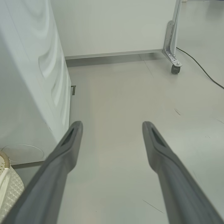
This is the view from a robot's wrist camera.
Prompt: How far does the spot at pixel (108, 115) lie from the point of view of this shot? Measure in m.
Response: Along the camera's viewing axis, the spot at pixel (108, 115) is 0.651 m out.

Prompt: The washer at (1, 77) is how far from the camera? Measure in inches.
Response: In camera coordinates, the washer at (1, 77) has a depth of 10.3 in.

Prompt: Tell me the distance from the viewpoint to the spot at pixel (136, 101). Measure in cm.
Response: Seen from the camera, the spot at pixel (136, 101) lies at a depth of 71.0 cm.

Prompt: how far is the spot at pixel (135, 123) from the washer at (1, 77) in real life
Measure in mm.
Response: A straight line from the washer at (1, 77) to the spot at pixel (135, 123) would be 463 mm long.

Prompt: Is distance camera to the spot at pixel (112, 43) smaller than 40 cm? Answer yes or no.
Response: No

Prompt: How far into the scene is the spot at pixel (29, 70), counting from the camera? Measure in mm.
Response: The spot at pixel (29, 70) appears at a camera distance of 299 mm.

